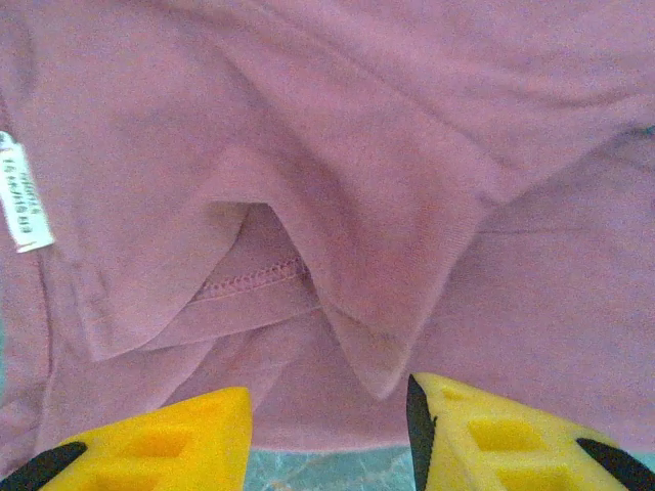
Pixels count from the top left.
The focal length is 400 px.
**Should someone who says the white care label near <23, 194> appears right of the gripper in the wrist camera view be corrected?**
yes

**To centre the white care label near <23, 194> in the photo, should the white care label near <23, 194> be slid right or left, as seen from the camera?**
right

